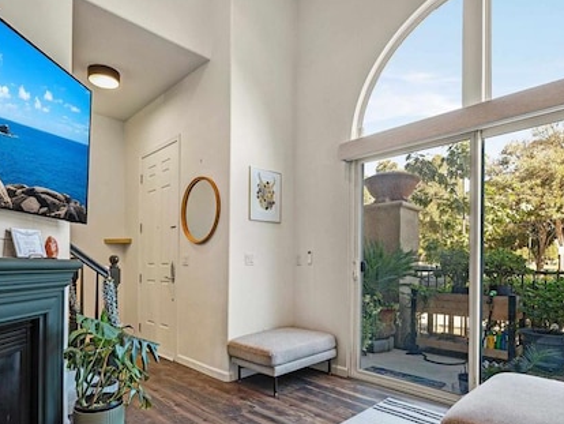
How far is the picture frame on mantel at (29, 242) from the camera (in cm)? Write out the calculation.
Endpoints: (12, 242), (43, 242)
Real size ≈ 16.9 cm
Size in pixels = 43 - 12 = 31 px
Focal length ≈ 380 px
Depth = focal length * real size / size in pixels = 380 * 16.9 / 31 = 207.2 cm
